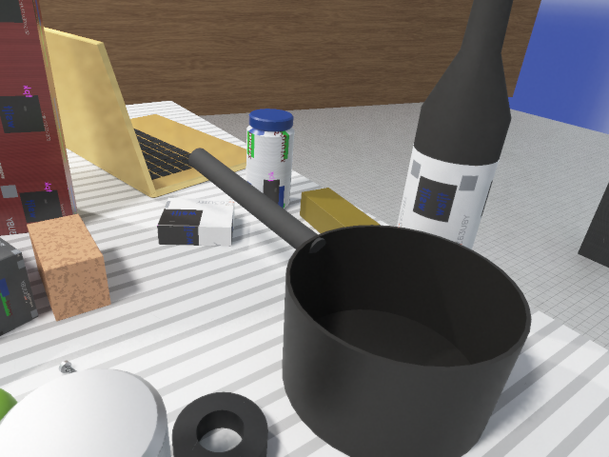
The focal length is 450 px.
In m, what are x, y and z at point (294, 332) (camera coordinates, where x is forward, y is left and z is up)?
(0.311, 0.007, -0.071)

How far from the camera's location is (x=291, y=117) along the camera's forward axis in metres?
0.575

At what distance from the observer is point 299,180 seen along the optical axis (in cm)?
72.5

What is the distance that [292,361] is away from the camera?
325 mm

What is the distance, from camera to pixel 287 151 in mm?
584

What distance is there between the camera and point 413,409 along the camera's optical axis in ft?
0.909

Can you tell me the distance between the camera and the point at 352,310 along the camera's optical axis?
44.4 cm

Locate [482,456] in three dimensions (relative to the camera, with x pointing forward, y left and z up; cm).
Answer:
(32.3, -12.3, -15.8)

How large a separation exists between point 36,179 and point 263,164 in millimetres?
265

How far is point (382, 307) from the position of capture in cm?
44.5

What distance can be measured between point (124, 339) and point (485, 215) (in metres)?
2.416

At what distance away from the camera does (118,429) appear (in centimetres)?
19.1

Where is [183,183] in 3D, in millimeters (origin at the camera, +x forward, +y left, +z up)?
(659, 179, 67)

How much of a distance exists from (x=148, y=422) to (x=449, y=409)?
0.586 ft

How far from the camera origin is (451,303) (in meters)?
0.407

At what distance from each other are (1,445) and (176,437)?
0.127m
